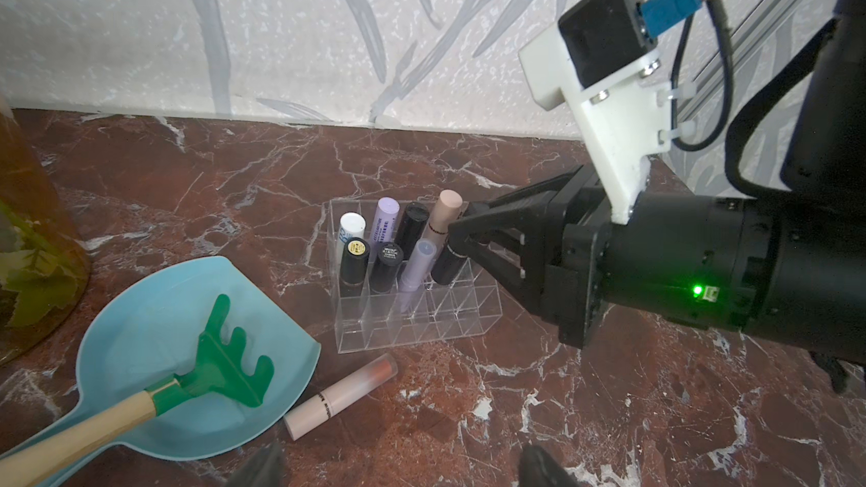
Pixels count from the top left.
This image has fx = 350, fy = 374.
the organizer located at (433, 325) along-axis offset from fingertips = 19.9 centimeters
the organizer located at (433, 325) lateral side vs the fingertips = Right
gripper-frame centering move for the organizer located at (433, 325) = Right 3.2 centimeters; down 9.9 centimeters
